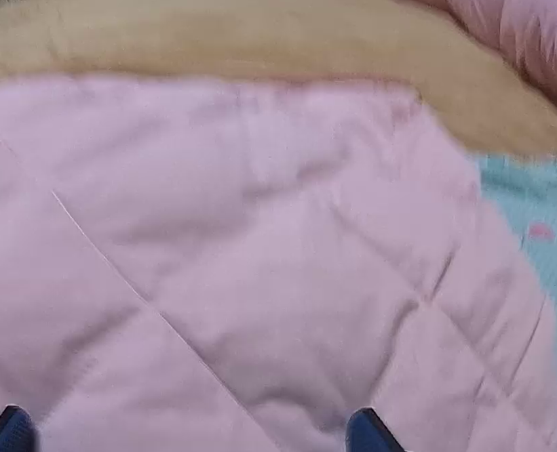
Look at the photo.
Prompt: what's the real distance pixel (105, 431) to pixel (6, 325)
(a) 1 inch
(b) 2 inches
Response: (b) 2 inches

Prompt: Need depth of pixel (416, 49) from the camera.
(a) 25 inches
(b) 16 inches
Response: (a) 25 inches

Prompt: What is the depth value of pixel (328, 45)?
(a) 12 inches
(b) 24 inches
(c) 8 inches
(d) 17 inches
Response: (b) 24 inches

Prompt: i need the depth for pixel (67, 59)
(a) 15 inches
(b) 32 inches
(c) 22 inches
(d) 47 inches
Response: (c) 22 inches

